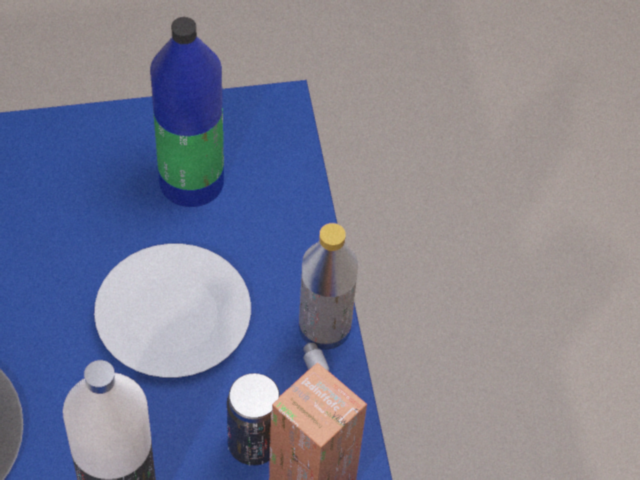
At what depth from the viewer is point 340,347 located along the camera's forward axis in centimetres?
191.6

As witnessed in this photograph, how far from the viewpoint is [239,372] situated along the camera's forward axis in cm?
189.0

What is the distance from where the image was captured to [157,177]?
205.1 cm

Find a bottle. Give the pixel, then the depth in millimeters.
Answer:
(188, 117), 1866 millimeters

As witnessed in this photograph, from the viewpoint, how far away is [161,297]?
76.43 inches

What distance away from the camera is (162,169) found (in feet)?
6.510

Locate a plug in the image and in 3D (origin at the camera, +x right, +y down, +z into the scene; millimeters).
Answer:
[314, 356], at (-7, 144, 1879)

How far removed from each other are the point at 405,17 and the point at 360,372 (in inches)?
55.85

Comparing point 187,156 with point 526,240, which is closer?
point 187,156

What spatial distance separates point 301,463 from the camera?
1685 mm

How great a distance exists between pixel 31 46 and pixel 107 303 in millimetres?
1288

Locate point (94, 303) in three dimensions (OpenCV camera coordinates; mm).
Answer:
(-288, 81, 1937)

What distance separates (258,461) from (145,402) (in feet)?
0.827

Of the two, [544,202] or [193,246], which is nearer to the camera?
[193,246]

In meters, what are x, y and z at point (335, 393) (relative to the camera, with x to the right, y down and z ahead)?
(0.017, 0.167, 1.648)

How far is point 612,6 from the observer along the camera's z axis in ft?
10.507

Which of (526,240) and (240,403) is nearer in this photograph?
(240,403)

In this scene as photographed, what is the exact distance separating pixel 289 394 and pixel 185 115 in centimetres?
40.9

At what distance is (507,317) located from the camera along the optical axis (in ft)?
9.075
